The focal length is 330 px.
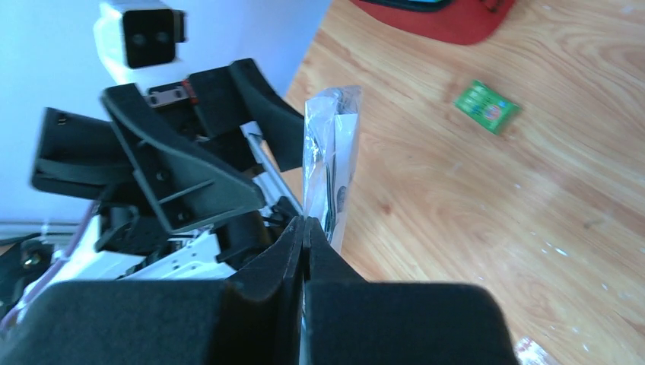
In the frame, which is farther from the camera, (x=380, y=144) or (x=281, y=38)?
(x=281, y=38)

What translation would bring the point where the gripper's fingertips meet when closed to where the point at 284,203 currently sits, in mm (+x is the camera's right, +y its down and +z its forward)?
(-58, 23, 459)

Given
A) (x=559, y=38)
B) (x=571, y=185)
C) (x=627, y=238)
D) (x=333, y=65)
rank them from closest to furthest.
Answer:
(x=627, y=238)
(x=571, y=185)
(x=559, y=38)
(x=333, y=65)

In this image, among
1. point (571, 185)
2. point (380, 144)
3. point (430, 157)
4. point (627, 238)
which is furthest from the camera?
point (380, 144)

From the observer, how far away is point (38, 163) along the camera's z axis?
0.240 m

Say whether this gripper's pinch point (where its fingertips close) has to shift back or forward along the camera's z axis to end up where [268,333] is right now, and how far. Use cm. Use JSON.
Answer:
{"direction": "back", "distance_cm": 9.8}

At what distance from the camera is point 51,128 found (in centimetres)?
24.0

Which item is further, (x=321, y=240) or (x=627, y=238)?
(x=627, y=238)

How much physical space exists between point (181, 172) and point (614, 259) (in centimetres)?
34.3

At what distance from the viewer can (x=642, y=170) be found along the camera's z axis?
26.2cm

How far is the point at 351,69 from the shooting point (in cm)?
53.0

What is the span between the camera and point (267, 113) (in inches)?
10.28

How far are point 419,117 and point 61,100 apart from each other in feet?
1.845

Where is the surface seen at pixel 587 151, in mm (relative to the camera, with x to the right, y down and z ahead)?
(239, -26, 289)

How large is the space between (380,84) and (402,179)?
0.149 metres

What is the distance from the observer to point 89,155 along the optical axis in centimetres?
25.5

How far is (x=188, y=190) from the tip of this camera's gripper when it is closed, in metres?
0.096

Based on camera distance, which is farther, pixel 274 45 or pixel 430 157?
pixel 274 45

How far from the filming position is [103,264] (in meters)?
0.344

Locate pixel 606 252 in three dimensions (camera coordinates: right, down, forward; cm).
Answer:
(24.0, 6.0, 27.1)

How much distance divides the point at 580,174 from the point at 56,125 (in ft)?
1.428

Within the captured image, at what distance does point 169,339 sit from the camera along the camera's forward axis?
3.0cm

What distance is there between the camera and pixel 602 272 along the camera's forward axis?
10.69 inches

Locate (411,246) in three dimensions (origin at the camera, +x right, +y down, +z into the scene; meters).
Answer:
(0.114, 0.082, 0.408)

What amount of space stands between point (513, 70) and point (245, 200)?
32.0 centimetres

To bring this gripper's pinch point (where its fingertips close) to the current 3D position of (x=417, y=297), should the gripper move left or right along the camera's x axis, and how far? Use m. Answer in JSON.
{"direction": "right", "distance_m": 0.016}

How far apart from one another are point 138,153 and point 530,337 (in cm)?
36.5
